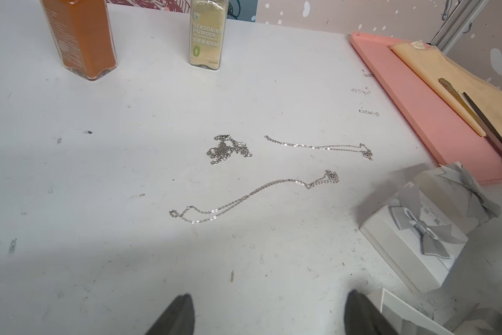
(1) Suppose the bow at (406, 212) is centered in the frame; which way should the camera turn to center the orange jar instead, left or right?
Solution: Left.
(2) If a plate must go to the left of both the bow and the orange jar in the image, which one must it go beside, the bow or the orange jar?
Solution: The orange jar.
